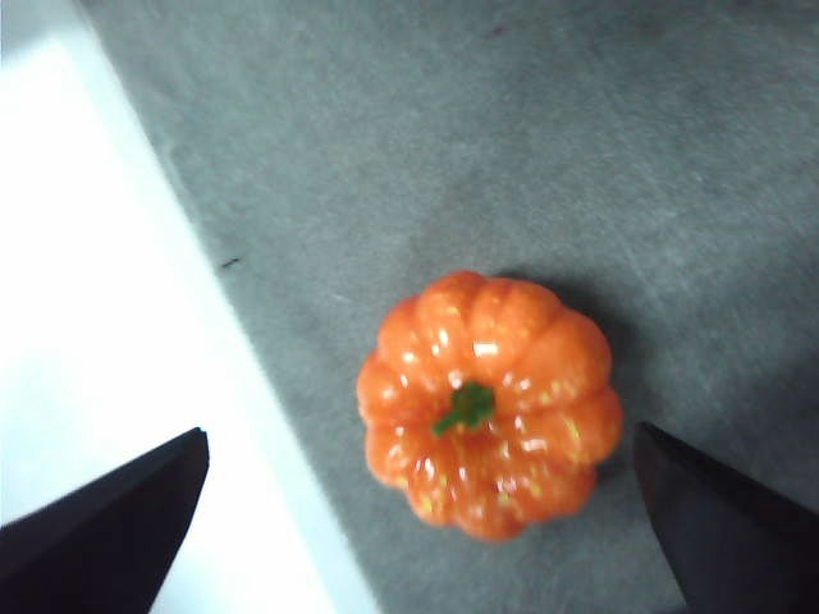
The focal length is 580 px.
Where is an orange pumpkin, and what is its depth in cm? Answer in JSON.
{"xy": [490, 409], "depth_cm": 16.3}
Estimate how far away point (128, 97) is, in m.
0.25
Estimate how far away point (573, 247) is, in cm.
20.8
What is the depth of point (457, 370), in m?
0.17
